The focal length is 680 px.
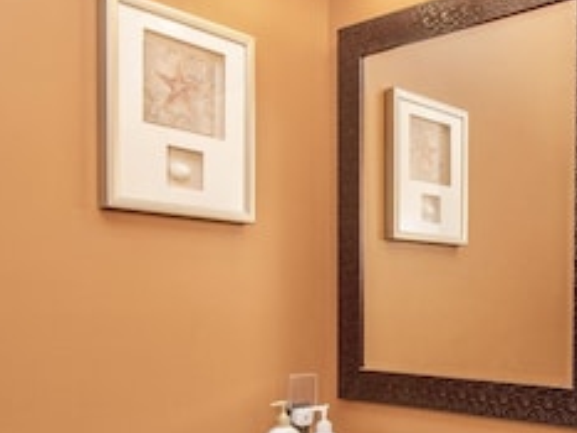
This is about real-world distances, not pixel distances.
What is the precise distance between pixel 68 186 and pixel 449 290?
0.74 meters

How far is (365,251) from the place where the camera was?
5.25 ft

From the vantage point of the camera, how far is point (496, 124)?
1350mm

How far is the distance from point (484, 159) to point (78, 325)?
0.83 m

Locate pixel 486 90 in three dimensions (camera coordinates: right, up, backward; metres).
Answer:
(0.40, 0.26, -1.38)

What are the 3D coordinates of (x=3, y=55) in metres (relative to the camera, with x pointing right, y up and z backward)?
(-0.44, 0.25, -1.34)

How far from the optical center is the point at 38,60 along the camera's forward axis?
1.37 metres

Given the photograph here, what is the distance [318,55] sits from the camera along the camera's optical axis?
68.2 inches

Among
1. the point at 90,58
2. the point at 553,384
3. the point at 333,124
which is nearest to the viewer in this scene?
the point at 553,384

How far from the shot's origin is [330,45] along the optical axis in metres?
1.75

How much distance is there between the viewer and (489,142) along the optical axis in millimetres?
1361

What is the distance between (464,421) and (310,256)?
21.7 inches

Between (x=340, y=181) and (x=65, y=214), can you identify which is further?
(x=340, y=181)

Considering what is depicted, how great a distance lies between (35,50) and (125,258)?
37 cm

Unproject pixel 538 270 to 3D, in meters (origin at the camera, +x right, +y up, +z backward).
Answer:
(0.48, -0.10, -1.24)

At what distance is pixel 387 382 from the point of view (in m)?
1.50

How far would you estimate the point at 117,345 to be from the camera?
1.38m

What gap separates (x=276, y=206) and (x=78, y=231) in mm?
428

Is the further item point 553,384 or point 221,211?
point 221,211

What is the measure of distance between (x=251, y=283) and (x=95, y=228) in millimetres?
339

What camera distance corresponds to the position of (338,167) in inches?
66.4

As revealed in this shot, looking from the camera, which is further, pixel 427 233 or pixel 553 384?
pixel 427 233

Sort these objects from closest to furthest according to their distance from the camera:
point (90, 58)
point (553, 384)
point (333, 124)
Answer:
1. point (553, 384)
2. point (90, 58)
3. point (333, 124)
